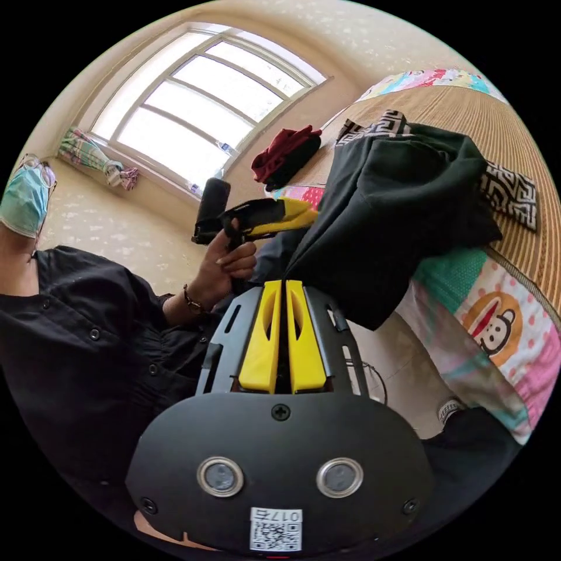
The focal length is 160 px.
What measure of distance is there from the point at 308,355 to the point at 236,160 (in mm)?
1828

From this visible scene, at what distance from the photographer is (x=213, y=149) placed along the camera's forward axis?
125.2cm

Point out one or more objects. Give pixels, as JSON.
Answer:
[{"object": "black long sleeve", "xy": [397, 198]}, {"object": "window", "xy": [193, 111]}]

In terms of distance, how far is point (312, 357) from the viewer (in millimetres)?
68

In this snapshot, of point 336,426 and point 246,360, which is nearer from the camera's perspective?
point 336,426

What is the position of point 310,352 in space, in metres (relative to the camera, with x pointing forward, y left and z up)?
(0.070, -0.014, -0.030)

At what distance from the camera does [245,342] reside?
0.241 feet

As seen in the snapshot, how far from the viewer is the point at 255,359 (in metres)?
0.07

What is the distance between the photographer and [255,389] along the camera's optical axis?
58 millimetres

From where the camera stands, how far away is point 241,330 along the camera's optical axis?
8.0 cm

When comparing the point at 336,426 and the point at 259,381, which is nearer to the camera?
the point at 336,426

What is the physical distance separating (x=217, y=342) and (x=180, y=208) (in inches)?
72.28

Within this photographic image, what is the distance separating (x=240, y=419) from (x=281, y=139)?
865 mm

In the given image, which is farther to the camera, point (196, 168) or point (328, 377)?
point (196, 168)

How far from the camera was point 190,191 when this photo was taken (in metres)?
1.39

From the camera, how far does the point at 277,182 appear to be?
0.70 metres

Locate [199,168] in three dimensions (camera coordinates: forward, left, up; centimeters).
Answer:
(133.0, 84.6, 122.0)
